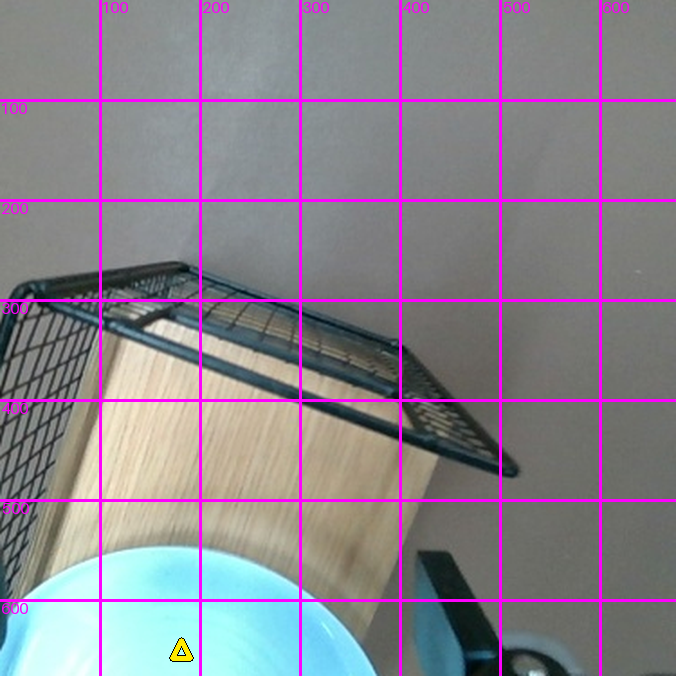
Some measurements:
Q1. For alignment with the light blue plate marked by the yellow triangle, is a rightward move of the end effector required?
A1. No

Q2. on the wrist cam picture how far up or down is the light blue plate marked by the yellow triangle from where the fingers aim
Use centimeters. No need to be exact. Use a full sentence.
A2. The gripper's vertical error to the light blue plate marked by the yellow triangle, expressed in its own frame, is 10 cm down.

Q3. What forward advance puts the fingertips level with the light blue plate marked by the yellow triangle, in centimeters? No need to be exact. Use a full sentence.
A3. Measured along the approach axis, the fingertips are short of the light blue plate marked by the yellow triangle by 13 cm.

